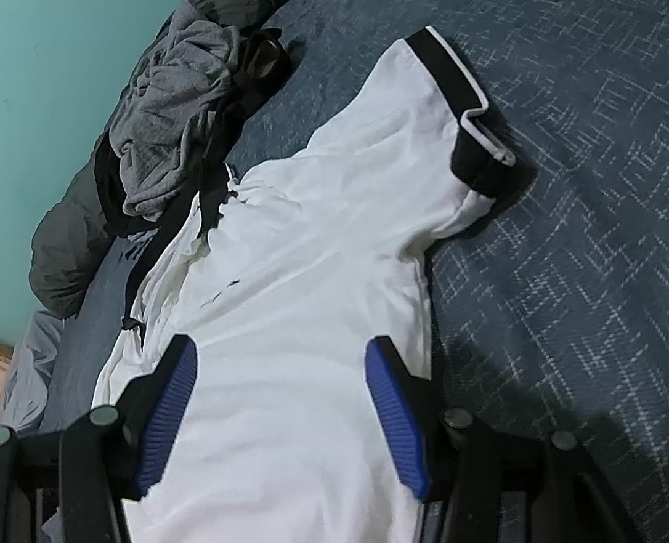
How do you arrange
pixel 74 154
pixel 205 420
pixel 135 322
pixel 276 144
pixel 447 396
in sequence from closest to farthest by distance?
pixel 447 396 → pixel 205 420 → pixel 276 144 → pixel 135 322 → pixel 74 154

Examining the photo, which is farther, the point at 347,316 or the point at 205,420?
the point at 205,420

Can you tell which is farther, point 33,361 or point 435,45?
point 33,361

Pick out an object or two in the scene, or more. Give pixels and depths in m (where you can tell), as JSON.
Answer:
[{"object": "white polo shirt", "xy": [313, 255], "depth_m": 0.218}, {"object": "dark blue bed", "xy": [620, 132]}]

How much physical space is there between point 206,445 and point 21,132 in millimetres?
1279

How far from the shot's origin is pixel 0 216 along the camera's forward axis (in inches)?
40.71

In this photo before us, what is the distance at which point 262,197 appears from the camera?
27.6 centimetres

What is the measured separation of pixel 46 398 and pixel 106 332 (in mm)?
733

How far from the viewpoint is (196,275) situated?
1.091 ft

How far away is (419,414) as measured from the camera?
3.31 inches

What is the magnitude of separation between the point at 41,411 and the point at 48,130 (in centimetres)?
94.9

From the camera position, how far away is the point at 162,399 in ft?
0.28

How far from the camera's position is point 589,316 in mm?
101

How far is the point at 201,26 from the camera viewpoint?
57.4cm

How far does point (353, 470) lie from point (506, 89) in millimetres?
186

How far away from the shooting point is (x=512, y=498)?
9.3cm

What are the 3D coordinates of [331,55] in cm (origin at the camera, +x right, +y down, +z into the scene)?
(0.3, -21.6, 33.7)

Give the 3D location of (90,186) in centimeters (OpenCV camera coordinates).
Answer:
(-63.9, -22.1, 83.5)
